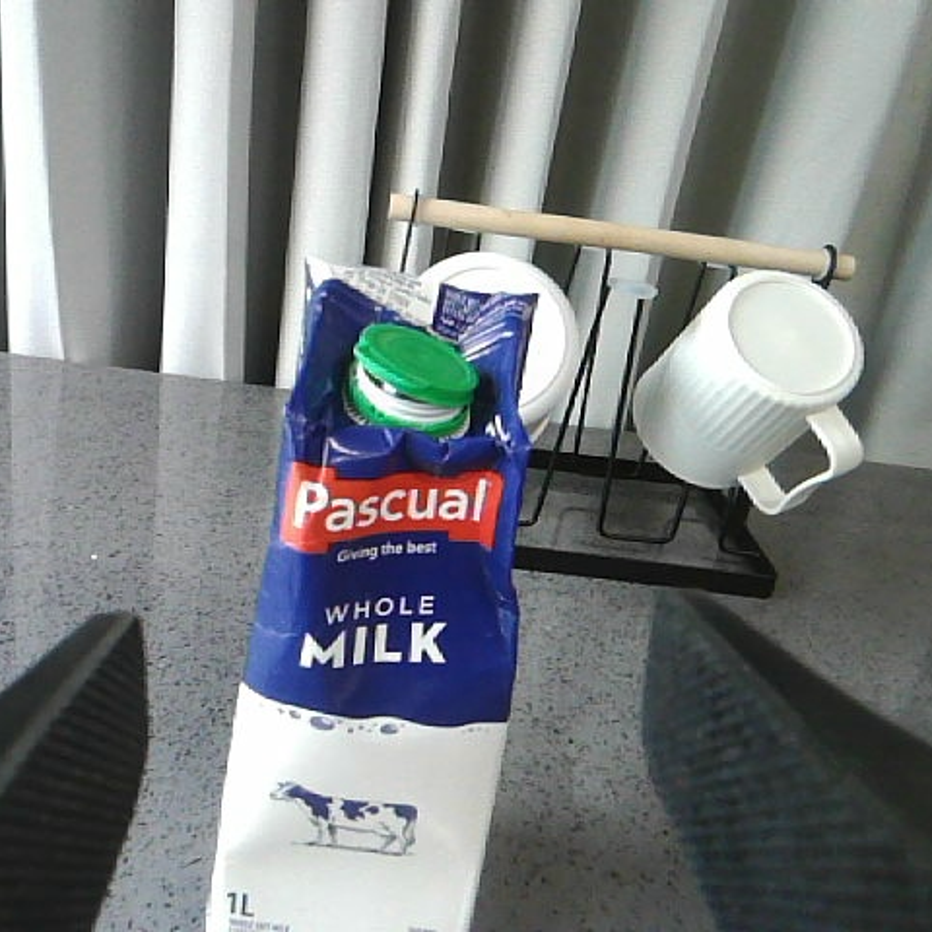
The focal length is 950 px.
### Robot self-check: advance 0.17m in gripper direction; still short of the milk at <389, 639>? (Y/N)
N

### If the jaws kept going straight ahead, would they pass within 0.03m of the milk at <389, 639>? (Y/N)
N

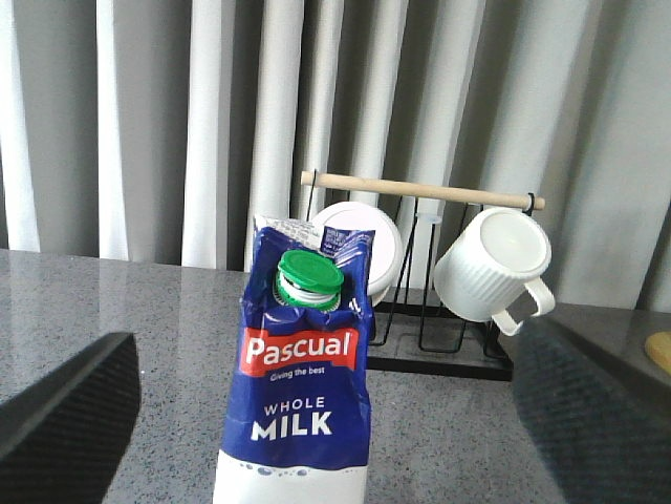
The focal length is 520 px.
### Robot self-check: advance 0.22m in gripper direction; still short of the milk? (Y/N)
N

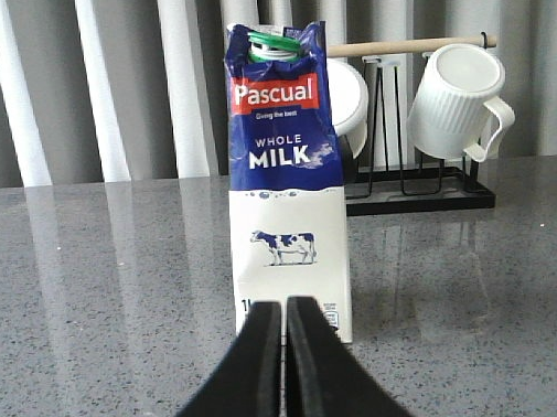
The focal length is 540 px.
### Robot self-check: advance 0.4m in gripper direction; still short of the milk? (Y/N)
N

